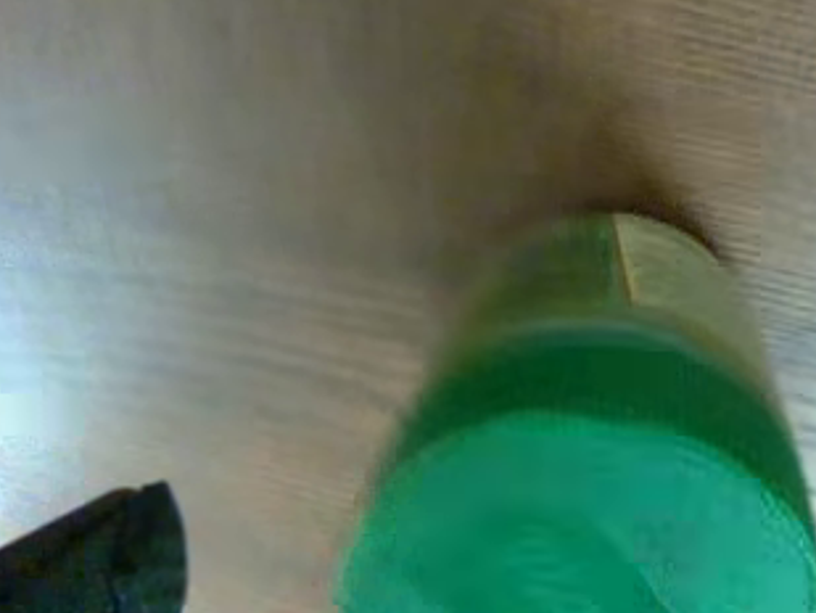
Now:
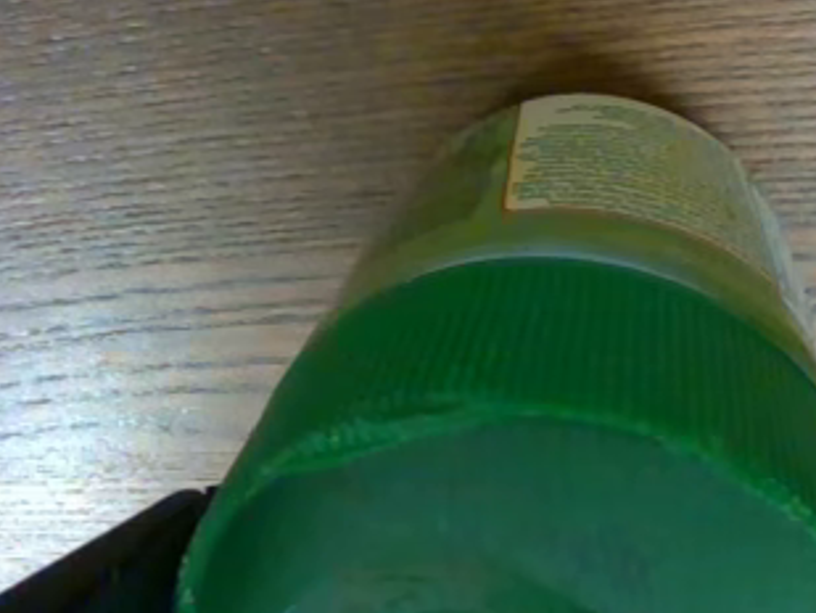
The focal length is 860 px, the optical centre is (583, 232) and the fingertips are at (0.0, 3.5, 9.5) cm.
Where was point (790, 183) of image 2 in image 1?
[773, 331]
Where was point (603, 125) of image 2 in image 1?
[664, 253]
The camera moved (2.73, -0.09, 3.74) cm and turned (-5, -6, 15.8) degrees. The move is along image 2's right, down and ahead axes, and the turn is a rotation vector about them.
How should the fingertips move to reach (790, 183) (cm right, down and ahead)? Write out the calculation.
Same point in image 1: (773, 331)
Lens distortion: small
With the camera's turn undone = (773, 331) rotated by (5, 6, -15.8) degrees = (878, 189)
Parallax in x = 878 − 790 = 88 px
Pixels from centre = 878 − 583 = 295 px
Depth = (focal length × move right − pixels from centre × move ahead) / parallax = (860 × 2.73 − 295 × 3.74) / 88 = (2347.8 − 1103.3) / 88 = 1244.5 / 88 = 14.1 cm
Right of the camera = (x − centre x) × depth / focal length = (790 − 583) × 14.1 / 860 = 3.4 cm
Down from the camera = (y − centre y) × depth / focal length = (183 − 232) × 14.1 / 860 = -0.8 cm
From the fingertips = (right, down, depth) − fingertips = (3.4, -0.8, 14.1) − (0.0, 3.5, 9.5) = (3.4, -4.3, 4.6) cm
Between the fingers? no
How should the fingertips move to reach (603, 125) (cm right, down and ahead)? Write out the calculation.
Same point in image 1: (664, 253)
Lens distortion: small
With the camera's turn undone = (664, 253) rotated by (5, 6, -15.8) degrees = (748, 143)
Parallax in x = 748 − 603 = 145 px
Pixels from centre = 748 − 583 = 165 px
Depth = (focal length × move right − pixels from centre × move ahead) / parallax = (860 × 2.73 − 165 × 3.74) / 145 = (2347.8 − 617.1) / 145 = 1730.7 / 145 = 11.9 cm
Right of the camera = (x − centre x) × depth / focal length = (603 − 583) × 11.9 / 860 = 0.3 cm
Down from the camera = (y − centre y) × depth / focal length = (125 − 232) × 11.9 / 860 = -1.5 cm
From the fingertips = (right, down, depth) − fingertips = (0.3, -1.5, 11.9) − (0.0, 3.5, 9.5) = (0.3, -5.0, 2.4) cm
Between the fingers? no
